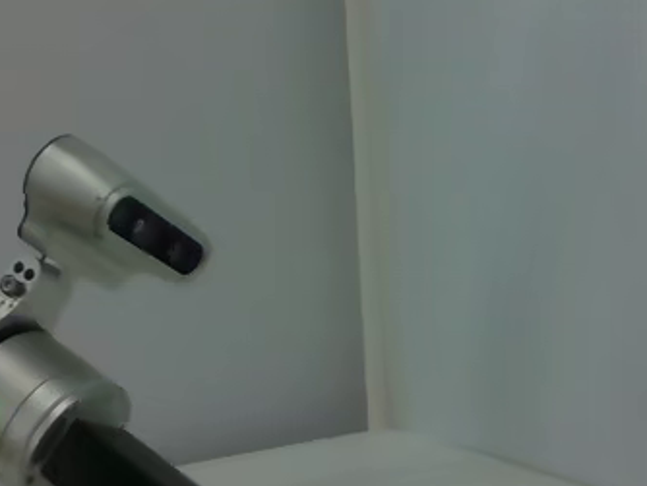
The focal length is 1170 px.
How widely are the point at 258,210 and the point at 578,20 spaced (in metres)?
0.30

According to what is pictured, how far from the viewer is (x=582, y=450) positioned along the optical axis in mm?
753

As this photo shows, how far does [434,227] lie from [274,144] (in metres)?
0.14

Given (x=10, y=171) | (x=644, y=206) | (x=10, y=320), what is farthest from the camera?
(x=10, y=171)

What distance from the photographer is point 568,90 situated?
71.8 centimetres

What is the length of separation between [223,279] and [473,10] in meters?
0.27

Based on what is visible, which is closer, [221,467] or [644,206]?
[644,206]

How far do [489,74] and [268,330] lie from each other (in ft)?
0.88

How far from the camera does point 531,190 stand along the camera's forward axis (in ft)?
2.50

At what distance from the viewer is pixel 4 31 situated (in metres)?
0.79

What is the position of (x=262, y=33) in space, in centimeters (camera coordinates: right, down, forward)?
(-4.5, -15.6, 88.3)

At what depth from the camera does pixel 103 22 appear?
0.82 meters

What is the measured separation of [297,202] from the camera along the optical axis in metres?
0.91

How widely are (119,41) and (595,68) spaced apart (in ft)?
1.09

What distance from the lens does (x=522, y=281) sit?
782 mm

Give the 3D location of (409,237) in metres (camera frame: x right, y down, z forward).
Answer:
(0.066, -0.004, 0.892)

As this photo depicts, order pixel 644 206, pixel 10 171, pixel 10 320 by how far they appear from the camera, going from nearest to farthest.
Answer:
pixel 10 320, pixel 644 206, pixel 10 171

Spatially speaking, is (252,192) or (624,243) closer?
(624,243)

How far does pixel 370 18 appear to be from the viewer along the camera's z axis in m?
0.90

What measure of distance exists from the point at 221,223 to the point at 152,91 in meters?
0.11

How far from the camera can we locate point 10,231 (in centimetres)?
80.0

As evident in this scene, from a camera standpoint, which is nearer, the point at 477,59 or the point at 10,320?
the point at 10,320

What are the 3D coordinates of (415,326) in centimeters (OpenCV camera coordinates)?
(7.1, 6.5, 90.4)
